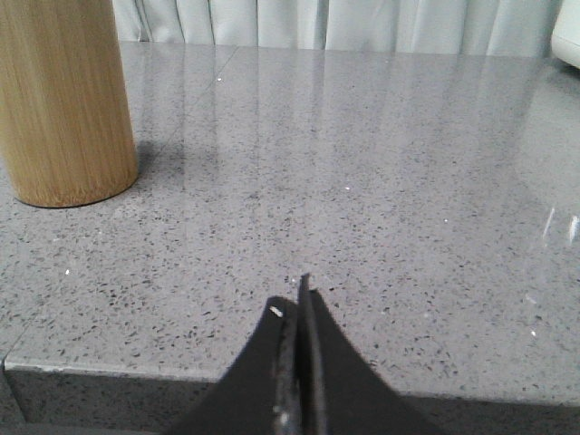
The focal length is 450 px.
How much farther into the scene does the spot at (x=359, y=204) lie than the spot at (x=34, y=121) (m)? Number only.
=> 0.043
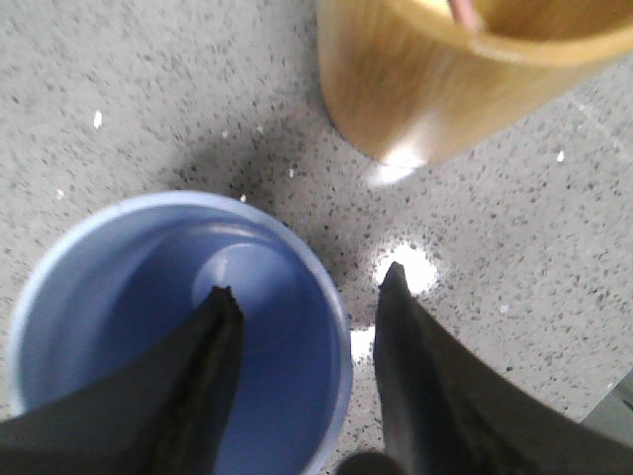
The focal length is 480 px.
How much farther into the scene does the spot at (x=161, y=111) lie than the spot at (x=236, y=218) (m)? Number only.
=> 0.088
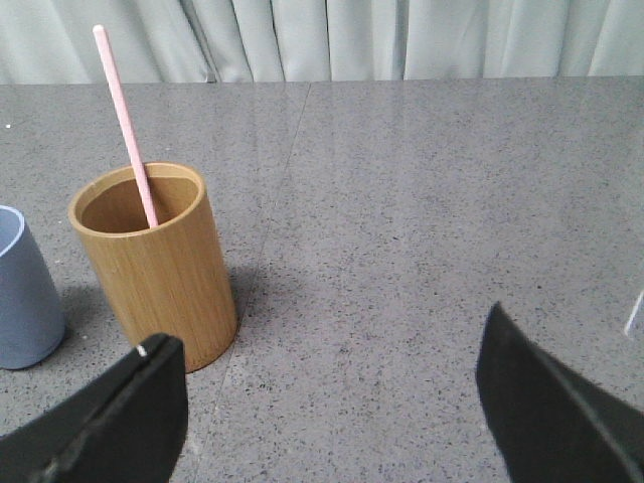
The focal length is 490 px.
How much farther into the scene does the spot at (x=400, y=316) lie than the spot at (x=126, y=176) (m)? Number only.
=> 0.051
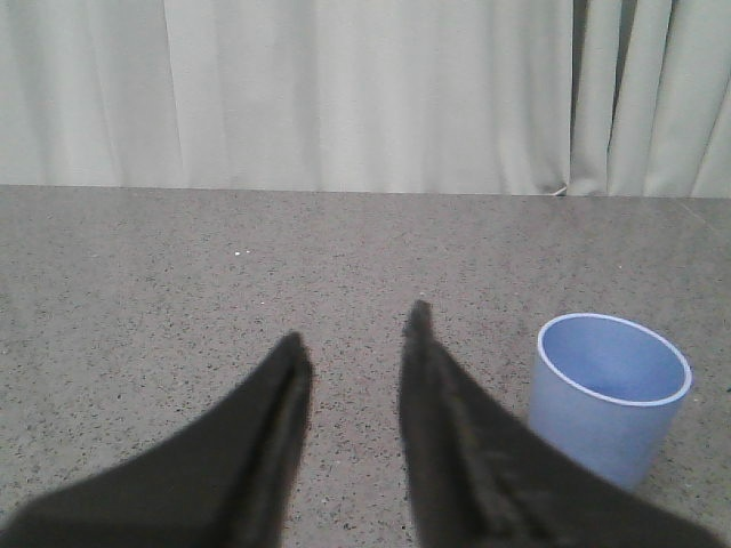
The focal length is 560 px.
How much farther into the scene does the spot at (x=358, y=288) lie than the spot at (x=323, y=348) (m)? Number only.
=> 0.086
